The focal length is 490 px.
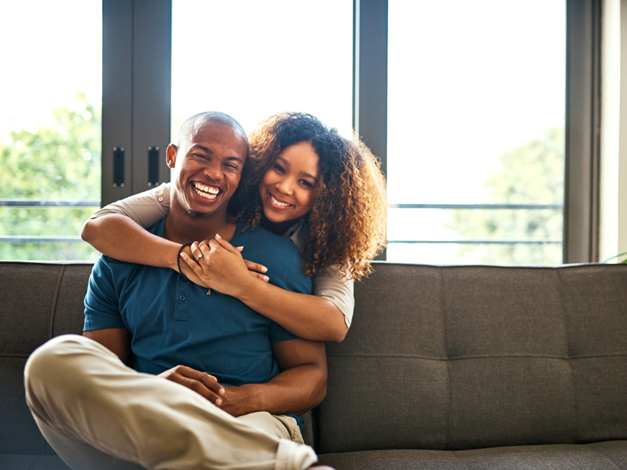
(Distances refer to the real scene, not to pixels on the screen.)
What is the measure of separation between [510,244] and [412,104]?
87cm

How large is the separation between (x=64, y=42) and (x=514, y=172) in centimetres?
222

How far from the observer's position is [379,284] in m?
1.47

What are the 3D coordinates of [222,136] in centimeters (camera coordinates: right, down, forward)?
(-24, -26, 129)

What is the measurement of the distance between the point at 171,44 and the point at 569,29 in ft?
6.02

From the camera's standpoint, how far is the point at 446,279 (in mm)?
1496

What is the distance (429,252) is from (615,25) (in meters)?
1.29

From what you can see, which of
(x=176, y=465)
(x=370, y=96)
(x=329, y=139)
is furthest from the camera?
(x=370, y=96)

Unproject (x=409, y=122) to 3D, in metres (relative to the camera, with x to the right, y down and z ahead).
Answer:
(0.46, -0.54, 2.39)

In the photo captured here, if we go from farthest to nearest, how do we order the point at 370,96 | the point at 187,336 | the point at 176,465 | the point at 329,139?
the point at 370,96, the point at 329,139, the point at 187,336, the point at 176,465

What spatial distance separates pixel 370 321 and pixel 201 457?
0.73 metres

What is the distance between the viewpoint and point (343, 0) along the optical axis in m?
2.34

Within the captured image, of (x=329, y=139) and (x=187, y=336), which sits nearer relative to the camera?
(x=187, y=336)

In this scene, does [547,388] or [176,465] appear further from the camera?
[547,388]

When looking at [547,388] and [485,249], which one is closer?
[547,388]

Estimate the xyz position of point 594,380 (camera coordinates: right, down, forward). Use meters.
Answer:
(0.80, 0.41, 1.40)

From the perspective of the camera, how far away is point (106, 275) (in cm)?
127

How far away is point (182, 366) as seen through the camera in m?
1.08

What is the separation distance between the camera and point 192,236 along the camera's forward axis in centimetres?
134

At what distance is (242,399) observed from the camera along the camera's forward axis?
110cm

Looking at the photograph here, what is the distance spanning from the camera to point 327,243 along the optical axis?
1364mm

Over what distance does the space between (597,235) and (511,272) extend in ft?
3.62

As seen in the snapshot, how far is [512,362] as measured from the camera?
4.58ft
